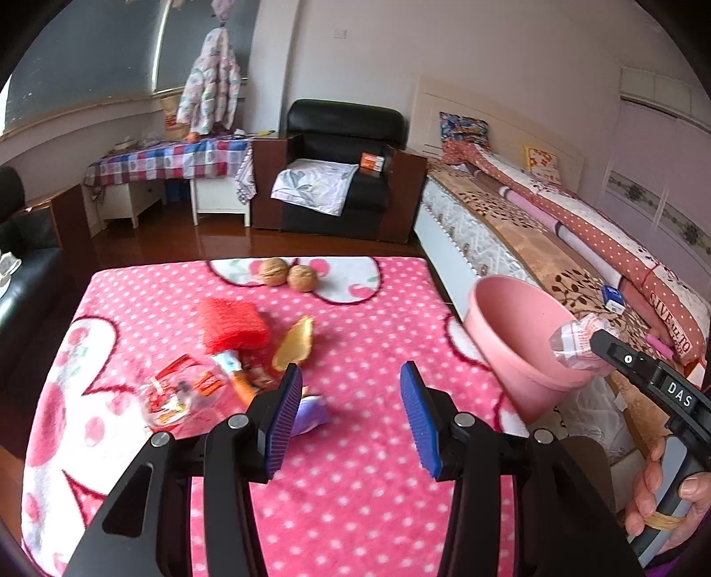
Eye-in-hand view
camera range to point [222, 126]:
54.8 in
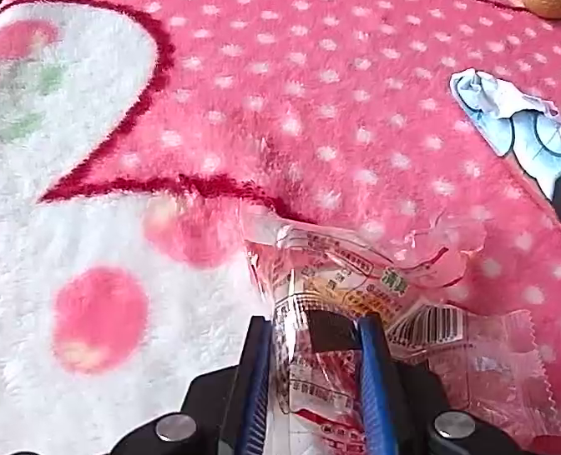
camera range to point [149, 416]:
4.9 in
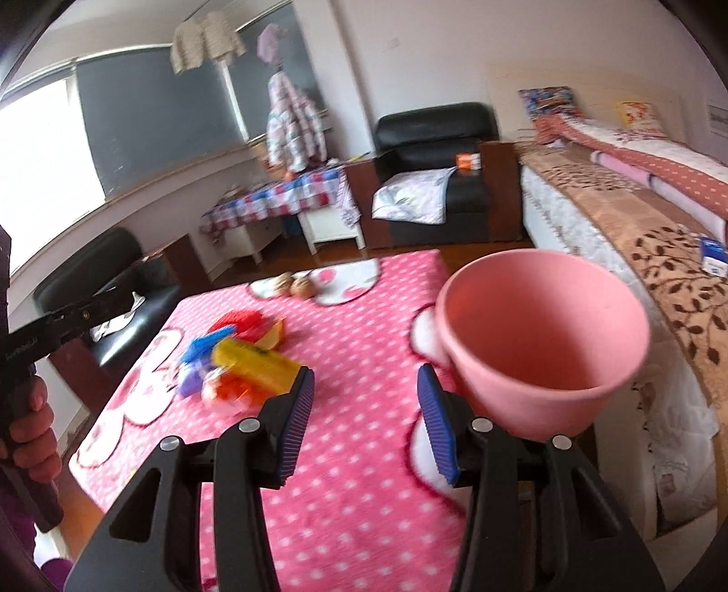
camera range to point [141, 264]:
44.2 in
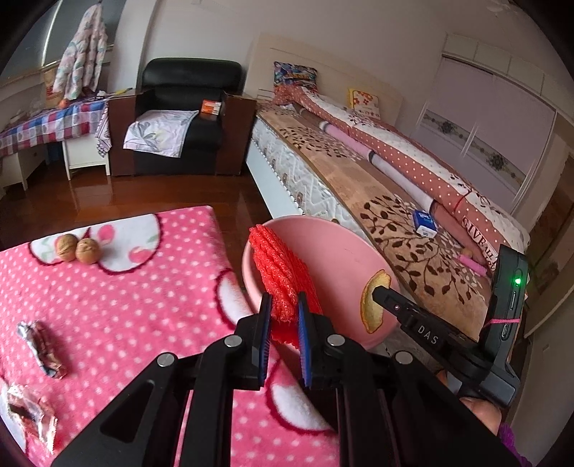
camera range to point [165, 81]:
44.8 in
